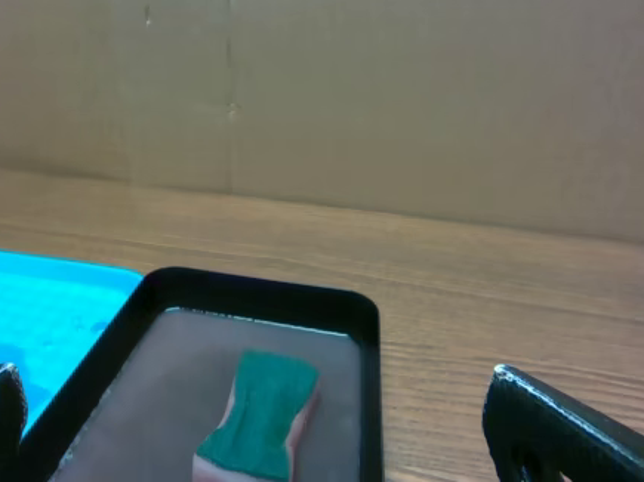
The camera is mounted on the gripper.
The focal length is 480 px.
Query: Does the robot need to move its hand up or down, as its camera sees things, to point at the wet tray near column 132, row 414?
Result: Down.
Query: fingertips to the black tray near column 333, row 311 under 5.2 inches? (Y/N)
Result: N.
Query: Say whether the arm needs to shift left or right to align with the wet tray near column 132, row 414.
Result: Left.
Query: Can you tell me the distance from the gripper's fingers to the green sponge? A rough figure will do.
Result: 9 inches.
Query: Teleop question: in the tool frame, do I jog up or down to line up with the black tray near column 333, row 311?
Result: Down.
